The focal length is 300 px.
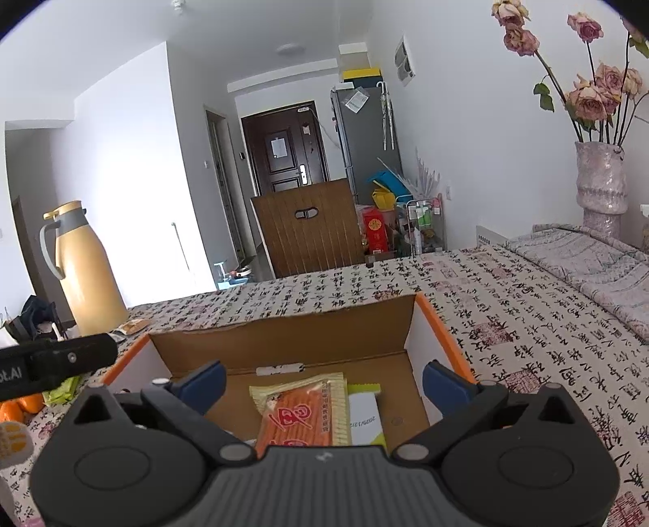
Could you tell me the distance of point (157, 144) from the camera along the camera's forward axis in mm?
2235

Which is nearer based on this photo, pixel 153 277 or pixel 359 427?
pixel 359 427

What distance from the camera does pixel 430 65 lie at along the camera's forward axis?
131.7cm

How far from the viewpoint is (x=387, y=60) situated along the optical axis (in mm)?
2101

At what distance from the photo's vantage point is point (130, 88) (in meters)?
1.975

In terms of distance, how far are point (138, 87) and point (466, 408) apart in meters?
3.343

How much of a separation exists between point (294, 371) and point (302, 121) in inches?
183.95

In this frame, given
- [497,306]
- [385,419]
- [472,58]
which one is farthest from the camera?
[472,58]

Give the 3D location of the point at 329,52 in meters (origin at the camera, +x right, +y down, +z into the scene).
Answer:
(0.060, -3.262, 3.137)

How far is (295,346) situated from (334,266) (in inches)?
34.87

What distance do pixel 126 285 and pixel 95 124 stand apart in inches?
71.71

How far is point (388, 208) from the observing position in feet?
8.359

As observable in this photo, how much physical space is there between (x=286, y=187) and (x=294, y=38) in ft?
7.702

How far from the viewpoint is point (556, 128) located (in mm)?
604

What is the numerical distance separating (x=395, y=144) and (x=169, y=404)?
3.089 meters

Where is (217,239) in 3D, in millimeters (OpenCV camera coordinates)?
(-1128, -557, 2991)

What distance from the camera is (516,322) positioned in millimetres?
324

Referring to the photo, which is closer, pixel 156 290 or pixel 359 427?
pixel 359 427

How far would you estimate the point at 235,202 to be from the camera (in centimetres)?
373.6

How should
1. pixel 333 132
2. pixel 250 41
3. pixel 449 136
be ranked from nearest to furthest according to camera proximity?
pixel 449 136, pixel 250 41, pixel 333 132

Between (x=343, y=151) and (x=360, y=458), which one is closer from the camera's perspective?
(x=360, y=458)

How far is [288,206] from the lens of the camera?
44.38 inches

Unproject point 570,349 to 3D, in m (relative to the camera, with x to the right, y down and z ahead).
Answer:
(0.271, 0.063, 0.248)
